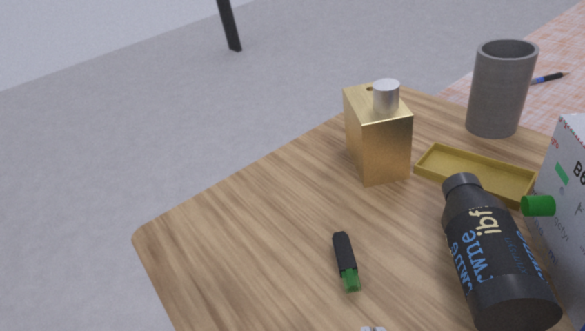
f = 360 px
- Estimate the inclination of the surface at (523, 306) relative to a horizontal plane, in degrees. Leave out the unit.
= 90
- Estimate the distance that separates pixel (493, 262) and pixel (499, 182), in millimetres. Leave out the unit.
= 134
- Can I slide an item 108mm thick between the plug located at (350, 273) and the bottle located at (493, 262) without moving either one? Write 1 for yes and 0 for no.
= 0
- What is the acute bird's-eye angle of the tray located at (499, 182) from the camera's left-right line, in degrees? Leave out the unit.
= 42
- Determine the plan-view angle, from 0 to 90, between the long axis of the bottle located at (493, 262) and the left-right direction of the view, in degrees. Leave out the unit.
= 86
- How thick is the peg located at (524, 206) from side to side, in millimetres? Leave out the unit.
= 15
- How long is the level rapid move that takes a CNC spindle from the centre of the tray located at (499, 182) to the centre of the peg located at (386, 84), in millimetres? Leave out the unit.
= 79
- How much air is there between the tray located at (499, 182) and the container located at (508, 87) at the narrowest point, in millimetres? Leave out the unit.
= 42
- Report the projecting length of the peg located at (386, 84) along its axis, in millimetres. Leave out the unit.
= 22
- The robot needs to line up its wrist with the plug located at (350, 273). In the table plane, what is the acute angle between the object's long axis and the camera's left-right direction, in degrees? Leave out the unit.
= 84
